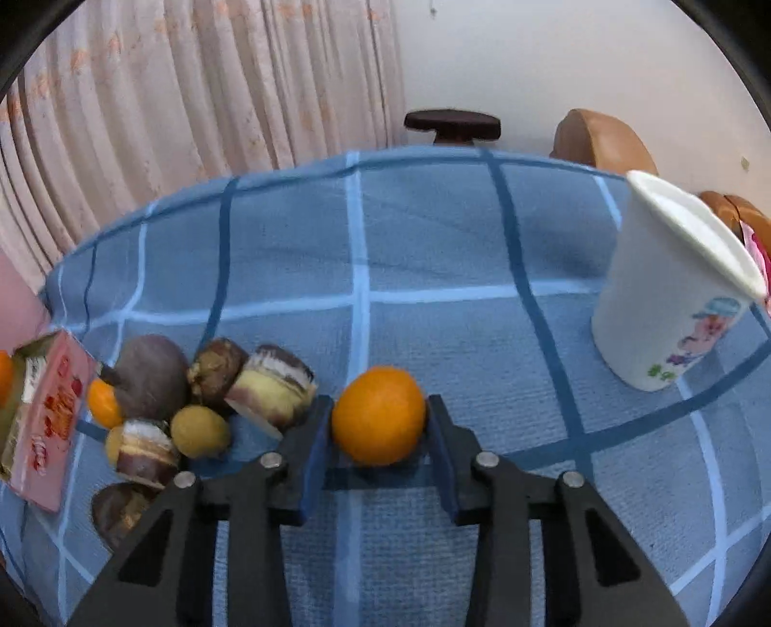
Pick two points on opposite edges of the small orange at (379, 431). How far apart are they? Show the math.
True span ≈ 3.9 cm
Edge pixels: (376, 366), (381, 467)
Apparent span = √((381 − 376)² + (467 − 366)²) = 101 px
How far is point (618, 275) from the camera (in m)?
0.113
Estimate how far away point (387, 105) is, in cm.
168.0
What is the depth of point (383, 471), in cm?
11.2
